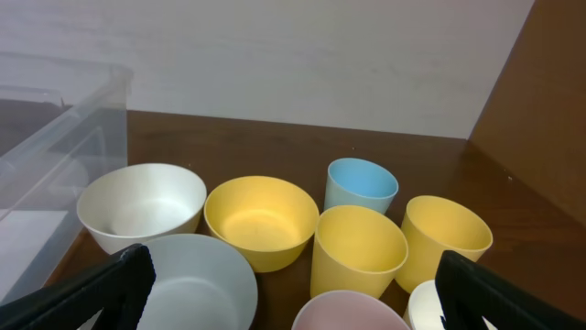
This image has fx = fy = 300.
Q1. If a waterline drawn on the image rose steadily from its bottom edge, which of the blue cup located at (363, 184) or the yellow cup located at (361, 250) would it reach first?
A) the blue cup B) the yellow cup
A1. B)

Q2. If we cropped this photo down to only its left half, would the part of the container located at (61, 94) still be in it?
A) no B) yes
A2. B)

